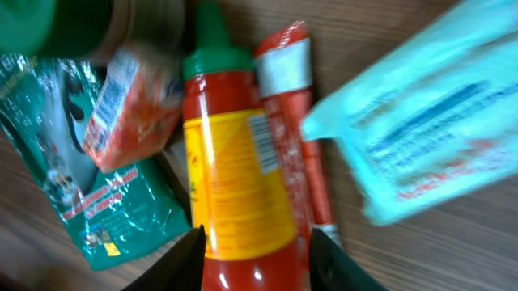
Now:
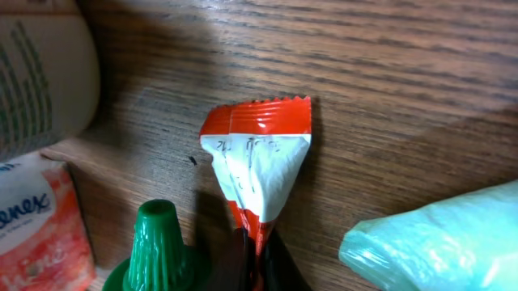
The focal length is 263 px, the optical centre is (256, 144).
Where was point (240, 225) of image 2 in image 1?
on the gripper
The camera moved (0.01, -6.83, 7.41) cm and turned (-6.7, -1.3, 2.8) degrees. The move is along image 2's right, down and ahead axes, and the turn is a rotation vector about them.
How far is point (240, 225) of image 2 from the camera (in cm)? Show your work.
In image 1: it moves with the camera, so can't triangulate
Estimated depth ≈ 8.4 cm
